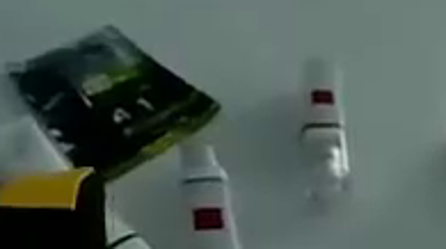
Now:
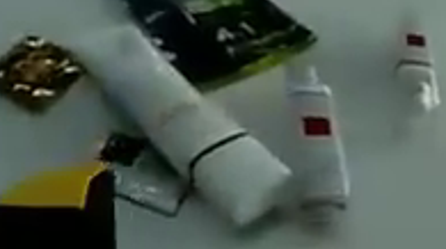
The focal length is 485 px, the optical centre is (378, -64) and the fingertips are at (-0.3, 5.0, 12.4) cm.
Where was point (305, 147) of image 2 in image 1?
[197, 244]
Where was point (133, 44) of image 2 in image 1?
[29, 139]
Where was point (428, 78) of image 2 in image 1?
[338, 141]
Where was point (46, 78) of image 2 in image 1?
out of view
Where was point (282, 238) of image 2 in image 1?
out of view
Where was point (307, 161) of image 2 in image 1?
out of view
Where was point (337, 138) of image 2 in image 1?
[232, 230]
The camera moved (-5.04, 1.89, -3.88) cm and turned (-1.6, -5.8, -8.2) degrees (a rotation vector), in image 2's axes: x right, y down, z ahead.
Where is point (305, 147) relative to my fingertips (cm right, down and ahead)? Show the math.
Same point in image 1: (197, 244)
Lens distortion: too large to triangulate
Depth ~ 24.2 cm
Right of the camera ~ -3.9 cm
Down from the camera ~ 11.4 cm
From the fingertips = (right, down, depth) - fingertips = (-3.9, 11.4, 24.2) - (-0.3, 5.0, 12.4) = (-3.6, 6.4, 11.8) cm
Between the fingers? no
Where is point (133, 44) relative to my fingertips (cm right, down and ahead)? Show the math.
Same point in image 1: (29, 139)
Lens distortion: too large to triangulate
Depth ~ 30.5 cm
Right of the camera ~ -17.3 cm
Down from the camera ~ 7.6 cm
From the fingertips = (right, down, depth) - fingertips = (-17.3, 7.6, 30.5) - (-0.3, 5.0, 12.4) = (-17.0, 2.6, 18.1) cm
Between the fingers? no
